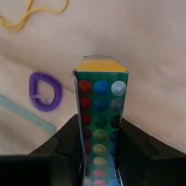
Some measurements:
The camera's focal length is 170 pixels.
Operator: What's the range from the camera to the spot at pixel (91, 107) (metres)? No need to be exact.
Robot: 0.08 metres.
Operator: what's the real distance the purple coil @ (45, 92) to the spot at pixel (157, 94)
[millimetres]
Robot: 134 millimetres.
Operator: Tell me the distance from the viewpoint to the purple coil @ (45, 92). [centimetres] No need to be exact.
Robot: 21 centimetres.
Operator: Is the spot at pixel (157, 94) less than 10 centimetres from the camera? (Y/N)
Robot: N.
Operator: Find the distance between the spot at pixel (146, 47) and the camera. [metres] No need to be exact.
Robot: 0.16 metres.
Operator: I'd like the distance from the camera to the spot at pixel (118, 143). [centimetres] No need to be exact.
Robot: 9 centimetres.
